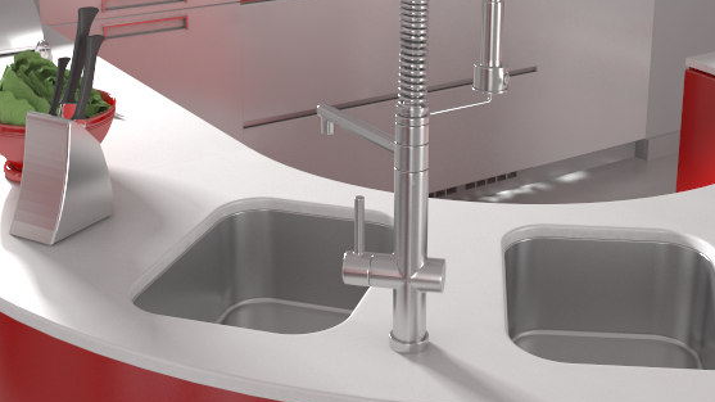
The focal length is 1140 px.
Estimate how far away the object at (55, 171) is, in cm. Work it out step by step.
Endpoints: (47, 113), (47, 245)
Real size ≈ 20.0 cm
Size in pixels = 245 − 113 = 132 px
Distance from the camera = focal length × real size / size in pixels = 1140 × 20.0 / 132 = 172.7 cm
